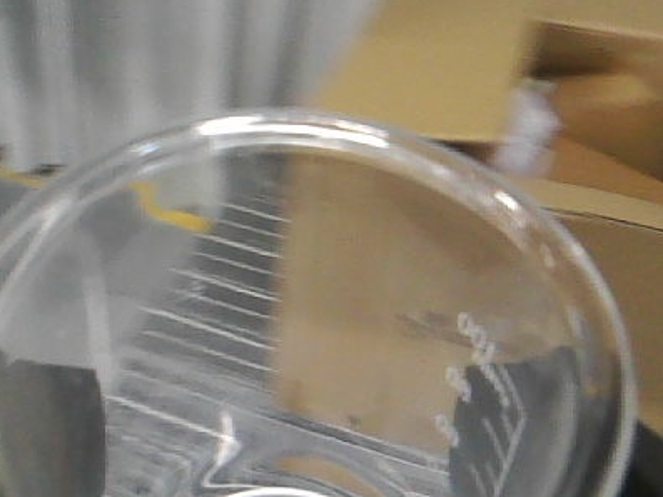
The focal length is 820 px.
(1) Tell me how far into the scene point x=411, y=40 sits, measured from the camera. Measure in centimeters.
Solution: 105.7 centimeters
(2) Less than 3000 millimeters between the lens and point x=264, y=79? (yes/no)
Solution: Yes
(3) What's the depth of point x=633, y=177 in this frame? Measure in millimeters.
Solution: 1166 millimeters
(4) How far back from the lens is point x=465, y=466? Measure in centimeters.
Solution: 11.7 centimeters
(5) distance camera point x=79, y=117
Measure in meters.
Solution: 1.690 meters
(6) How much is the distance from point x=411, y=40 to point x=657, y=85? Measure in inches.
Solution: 14.9 inches
